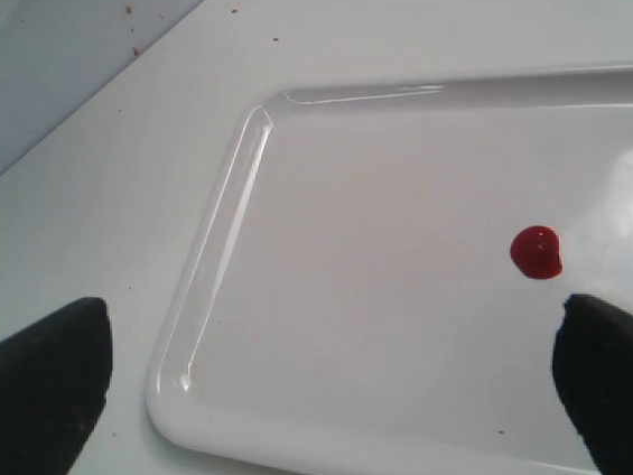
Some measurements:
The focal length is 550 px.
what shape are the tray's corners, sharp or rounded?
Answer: The tray's visible corners are rounded.
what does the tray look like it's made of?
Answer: It looks like smooth, glossy plastic, though it could be another material with a shiny coating.
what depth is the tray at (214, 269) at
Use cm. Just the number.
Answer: 27.5
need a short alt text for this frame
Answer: Wrist-camera view of a glossy pale tray holding a small red object, with dark gripper tips at both sides.
